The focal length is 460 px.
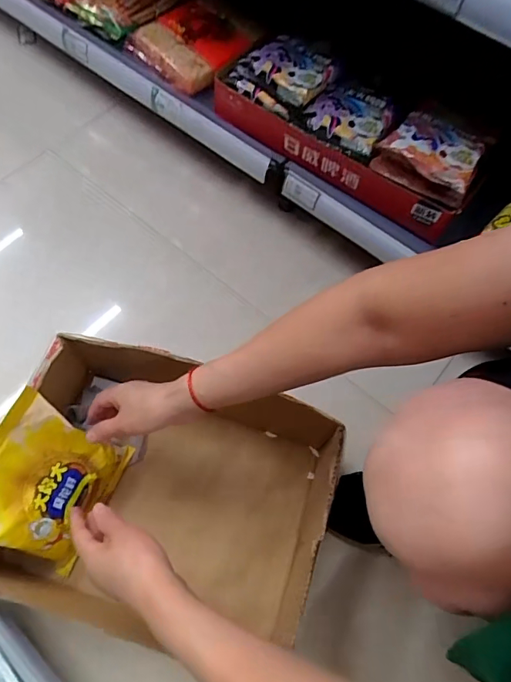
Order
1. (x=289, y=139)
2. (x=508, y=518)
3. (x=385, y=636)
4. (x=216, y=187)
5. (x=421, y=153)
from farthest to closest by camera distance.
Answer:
(x=216, y=187)
(x=289, y=139)
(x=421, y=153)
(x=385, y=636)
(x=508, y=518)

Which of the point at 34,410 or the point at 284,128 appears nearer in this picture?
the point at 34,410

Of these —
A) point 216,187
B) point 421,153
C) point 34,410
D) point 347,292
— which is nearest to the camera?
point 347,292

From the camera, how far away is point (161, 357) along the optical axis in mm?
548

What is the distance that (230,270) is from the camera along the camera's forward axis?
30.80 inches

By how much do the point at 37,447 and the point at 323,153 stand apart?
1.797 ft

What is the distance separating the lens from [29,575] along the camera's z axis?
533 mm

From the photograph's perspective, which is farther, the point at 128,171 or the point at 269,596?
the point at 128,171

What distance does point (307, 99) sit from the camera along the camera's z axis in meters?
0.687

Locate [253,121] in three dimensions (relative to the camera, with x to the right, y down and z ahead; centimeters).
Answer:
(-0.4, -33.9, 72.6)

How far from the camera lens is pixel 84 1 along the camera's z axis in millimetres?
880

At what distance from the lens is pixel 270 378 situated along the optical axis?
1.362 ft

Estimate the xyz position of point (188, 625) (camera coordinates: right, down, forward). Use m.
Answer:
(-0.045, 0.192, 0.306)

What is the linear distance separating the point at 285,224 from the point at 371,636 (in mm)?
626

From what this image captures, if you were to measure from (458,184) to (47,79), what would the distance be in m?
0.992

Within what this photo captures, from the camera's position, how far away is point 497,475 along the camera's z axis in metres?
0.247

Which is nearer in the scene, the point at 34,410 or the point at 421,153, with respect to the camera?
the point at 34,410

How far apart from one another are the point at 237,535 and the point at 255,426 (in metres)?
0.146

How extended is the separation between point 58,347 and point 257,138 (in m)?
0.461

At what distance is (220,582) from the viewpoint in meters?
0.576

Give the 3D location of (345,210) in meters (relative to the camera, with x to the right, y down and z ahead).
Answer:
(0.135, -0.197, 0.712)

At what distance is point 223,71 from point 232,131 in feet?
0.279

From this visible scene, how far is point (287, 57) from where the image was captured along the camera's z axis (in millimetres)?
717
